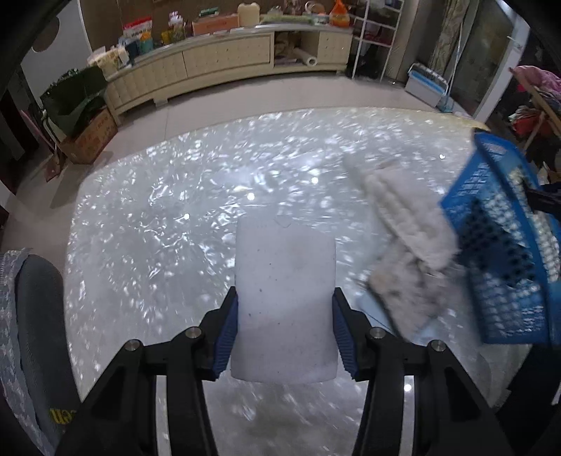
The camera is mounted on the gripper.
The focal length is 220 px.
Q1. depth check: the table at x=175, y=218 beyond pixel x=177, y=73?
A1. nope

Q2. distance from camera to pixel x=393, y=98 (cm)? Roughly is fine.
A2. ~122 cm

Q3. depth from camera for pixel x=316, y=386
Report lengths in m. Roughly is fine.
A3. ~0.17 m

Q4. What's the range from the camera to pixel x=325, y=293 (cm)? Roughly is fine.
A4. ~11 cm

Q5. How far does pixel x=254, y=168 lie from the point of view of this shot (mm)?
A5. ~271 mm

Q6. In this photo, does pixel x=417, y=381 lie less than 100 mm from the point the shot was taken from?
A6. yep

